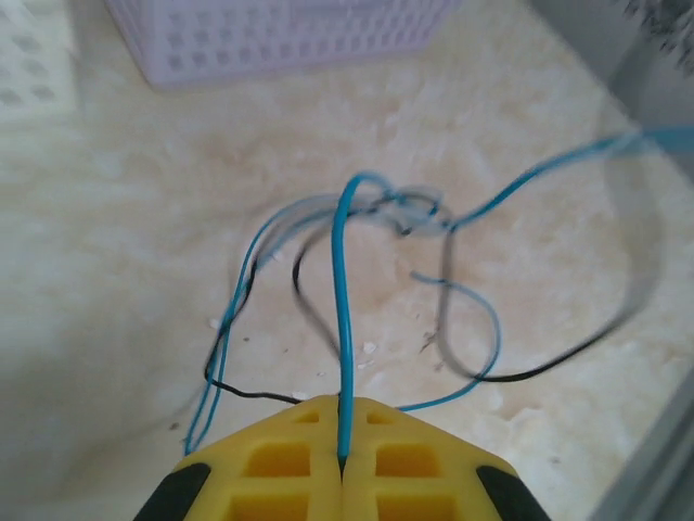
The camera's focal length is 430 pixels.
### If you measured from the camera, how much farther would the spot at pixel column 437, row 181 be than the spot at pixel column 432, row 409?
3.1 inches

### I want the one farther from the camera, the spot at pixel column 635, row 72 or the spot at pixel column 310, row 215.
the spot at pixel column 635, row 72

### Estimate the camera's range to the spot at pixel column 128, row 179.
9.1 inches

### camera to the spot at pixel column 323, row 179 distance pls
10.9 inches

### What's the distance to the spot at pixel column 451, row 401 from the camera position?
9.4 inches

